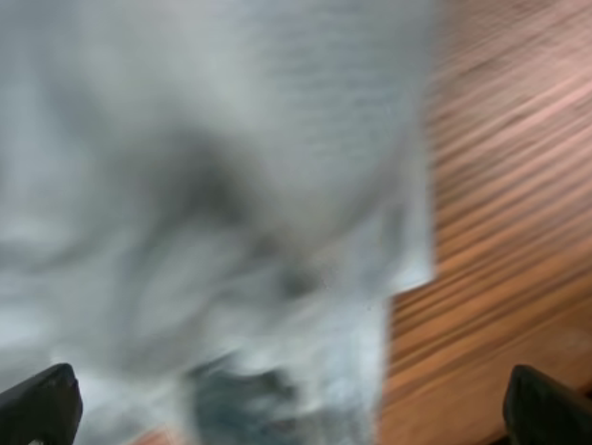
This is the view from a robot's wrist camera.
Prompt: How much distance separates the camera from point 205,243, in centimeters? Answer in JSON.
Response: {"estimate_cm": 15.0}

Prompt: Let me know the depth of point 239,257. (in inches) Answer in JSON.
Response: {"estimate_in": 6.1}

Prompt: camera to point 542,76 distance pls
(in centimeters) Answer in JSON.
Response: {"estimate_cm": 14.9}

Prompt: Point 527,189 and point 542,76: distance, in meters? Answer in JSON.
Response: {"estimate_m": 0.043}

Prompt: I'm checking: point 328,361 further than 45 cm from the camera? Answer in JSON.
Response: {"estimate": false}

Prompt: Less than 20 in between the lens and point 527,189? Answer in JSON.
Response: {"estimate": true}

